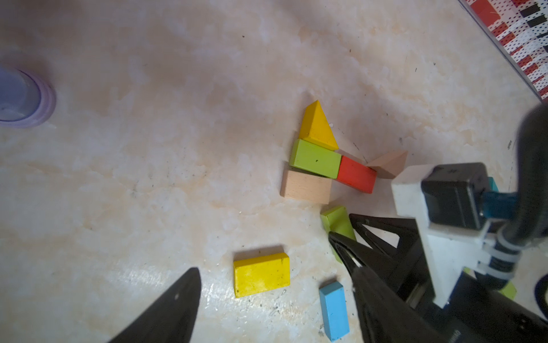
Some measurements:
Which is the closer of the two, the loose yellow block at (261, 274) or the blue block at (333, 310)? Answer in a sentence. -> When the loose yellow block at (261, 274) and the blue block at (333, 310) are compared by distance to the camera, the closer is the loose yellow block.
Estimate the real-world distance between the loose yellow block at (261, 274) and the blue block at (333, 310). Answer in cm. Answer in a sentence. -> Between the loose yellow block at (261, 274) and the blue block at (333, 310), the distance is 10.8 cm.
Along its longest axis, how long is the loose yellow block at (261, 274), in cm? Answer in a sentence. -> The length of the loose yellow block at (261, 274) is about 6.0 cm.
